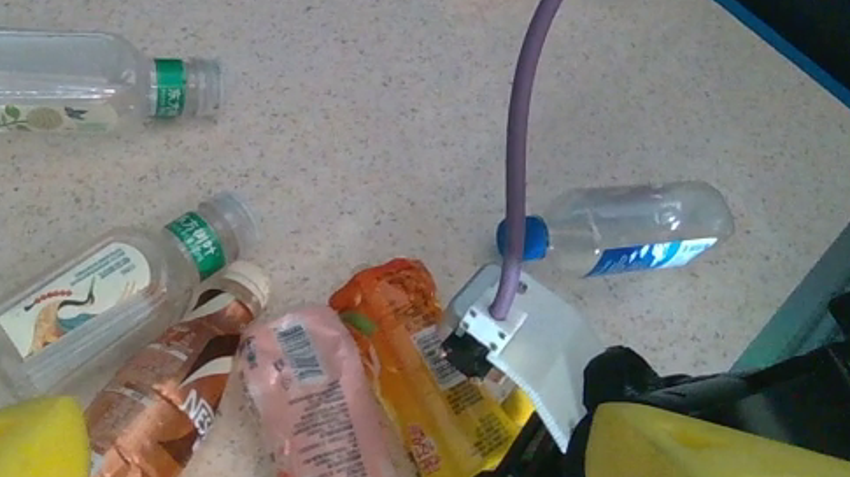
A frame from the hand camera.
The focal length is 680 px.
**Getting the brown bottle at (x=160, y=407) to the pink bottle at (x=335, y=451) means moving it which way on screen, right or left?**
right

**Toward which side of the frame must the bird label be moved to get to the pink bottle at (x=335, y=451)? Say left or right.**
right

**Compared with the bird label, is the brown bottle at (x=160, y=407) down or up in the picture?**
down

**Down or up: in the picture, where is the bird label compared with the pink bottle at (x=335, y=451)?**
up

